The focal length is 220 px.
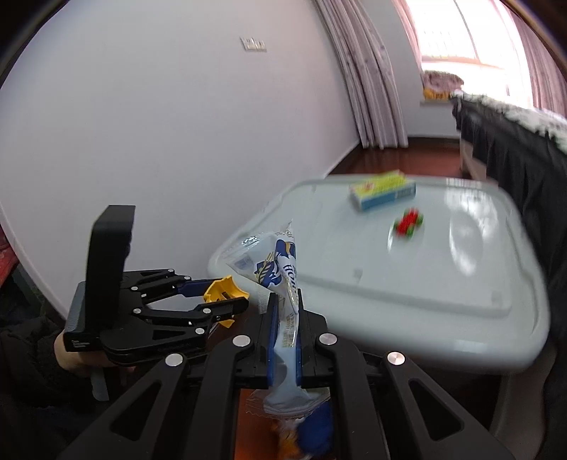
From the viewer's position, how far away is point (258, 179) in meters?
0.91

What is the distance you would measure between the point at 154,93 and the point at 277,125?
2.037 ft

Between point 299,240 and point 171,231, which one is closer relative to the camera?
point 299,240

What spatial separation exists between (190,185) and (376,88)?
1.82m

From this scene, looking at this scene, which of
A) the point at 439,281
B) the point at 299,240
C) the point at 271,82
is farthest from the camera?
the point at 271,82

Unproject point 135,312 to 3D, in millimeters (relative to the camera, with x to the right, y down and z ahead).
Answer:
(-116, 52, 133)

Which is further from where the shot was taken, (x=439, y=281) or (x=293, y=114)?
(x=293, y=114)

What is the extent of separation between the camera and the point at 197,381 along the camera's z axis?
59 mm

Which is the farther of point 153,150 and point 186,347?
point 153,150

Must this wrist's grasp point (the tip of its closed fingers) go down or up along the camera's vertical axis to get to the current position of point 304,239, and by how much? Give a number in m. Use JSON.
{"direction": "up", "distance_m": 0.050}

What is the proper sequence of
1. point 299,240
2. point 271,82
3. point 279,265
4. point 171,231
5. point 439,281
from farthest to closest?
point 271,82, point 171,231, point 299,240, point 439,281, point 279,265

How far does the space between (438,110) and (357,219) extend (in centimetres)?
197.7

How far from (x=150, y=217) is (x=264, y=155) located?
1.878ft

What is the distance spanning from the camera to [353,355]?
6.7 cm

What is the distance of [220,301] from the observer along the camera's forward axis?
0.631 ft

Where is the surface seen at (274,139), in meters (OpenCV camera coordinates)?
(-0.054, -0.506, 0.950)

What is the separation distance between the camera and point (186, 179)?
640mm

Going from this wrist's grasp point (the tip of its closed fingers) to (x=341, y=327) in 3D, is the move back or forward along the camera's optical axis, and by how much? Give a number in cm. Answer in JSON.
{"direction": "forward", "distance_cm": 12.5}

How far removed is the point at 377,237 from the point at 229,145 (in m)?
0.66

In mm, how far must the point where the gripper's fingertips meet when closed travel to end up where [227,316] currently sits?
85

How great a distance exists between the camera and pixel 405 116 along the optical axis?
156.2 centimetres

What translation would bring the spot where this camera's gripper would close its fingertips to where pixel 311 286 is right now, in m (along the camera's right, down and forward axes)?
(0.038, 0.026, 0.197)

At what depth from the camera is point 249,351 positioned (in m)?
0.07

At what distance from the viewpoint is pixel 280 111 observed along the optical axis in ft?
3.11

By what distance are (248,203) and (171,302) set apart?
0.49 m

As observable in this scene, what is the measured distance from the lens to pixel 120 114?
40.2 centimetres

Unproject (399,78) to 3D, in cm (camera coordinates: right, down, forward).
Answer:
(103.6, -152.9, 132.2)
